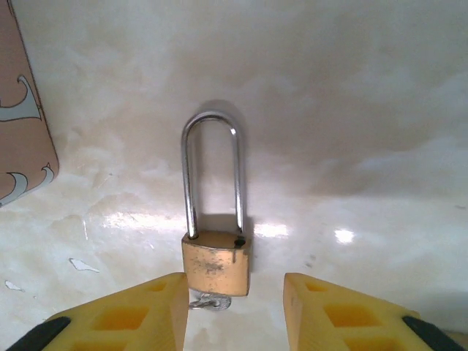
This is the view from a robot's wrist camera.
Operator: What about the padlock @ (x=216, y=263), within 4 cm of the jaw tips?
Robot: Yes
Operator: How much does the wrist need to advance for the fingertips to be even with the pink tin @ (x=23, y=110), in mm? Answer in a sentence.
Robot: Along the gripper's pointing direction, the pink tin @ (x=23, y=110) lies ahead of the fingertips by 45 mm.
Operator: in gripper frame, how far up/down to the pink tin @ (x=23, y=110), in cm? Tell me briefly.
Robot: It's 4.8 cm up.
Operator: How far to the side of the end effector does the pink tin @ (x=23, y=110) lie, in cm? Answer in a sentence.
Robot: Laterally, the pink tin @ (x=23, y=110) lies away from the gripper tips by 8.4 cm left.
